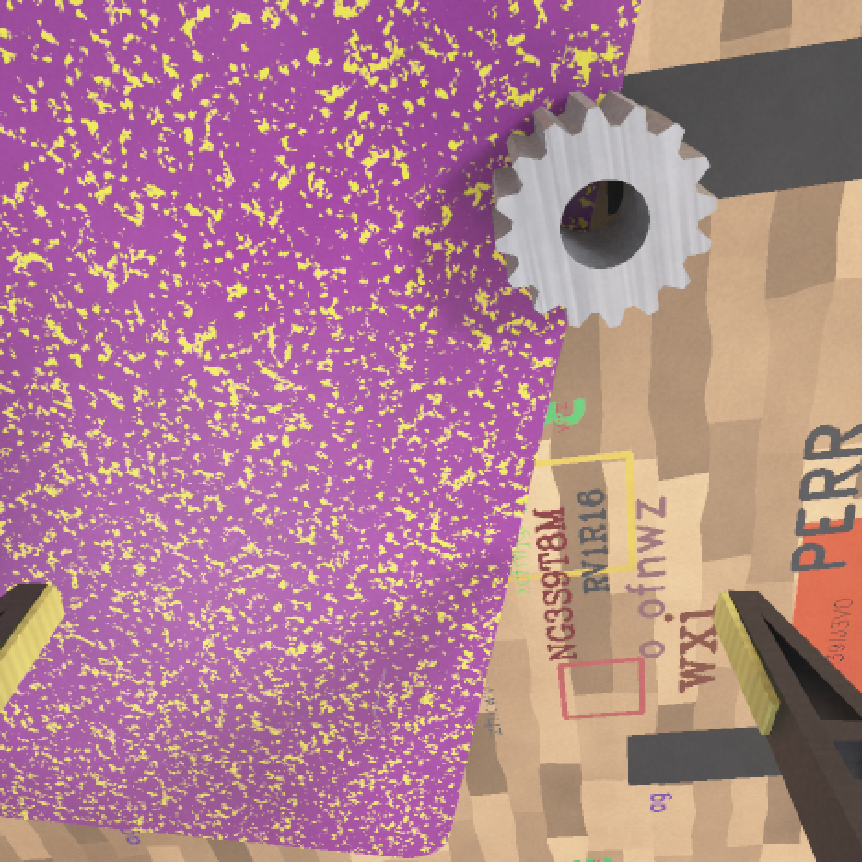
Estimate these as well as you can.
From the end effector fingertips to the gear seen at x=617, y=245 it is 3 in.
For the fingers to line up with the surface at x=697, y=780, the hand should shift 3 in to the right.
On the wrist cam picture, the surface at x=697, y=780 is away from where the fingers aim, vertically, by 4 in down.
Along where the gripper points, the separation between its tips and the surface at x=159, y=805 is 2 in.
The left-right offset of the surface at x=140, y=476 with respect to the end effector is 2 in to the left.
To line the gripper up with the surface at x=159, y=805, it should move 3 in to the left and 5 in down.
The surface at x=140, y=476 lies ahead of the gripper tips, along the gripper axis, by 2 in.
